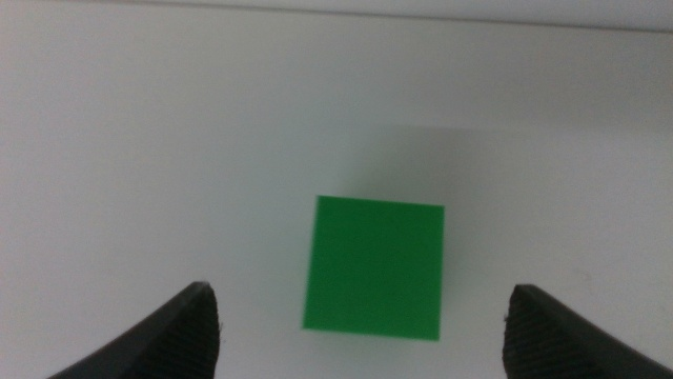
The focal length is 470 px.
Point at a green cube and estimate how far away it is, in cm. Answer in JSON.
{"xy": [375, 267], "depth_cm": 17.8}
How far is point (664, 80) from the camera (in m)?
0.252
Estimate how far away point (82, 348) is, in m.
0.214
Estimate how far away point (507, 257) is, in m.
0.226
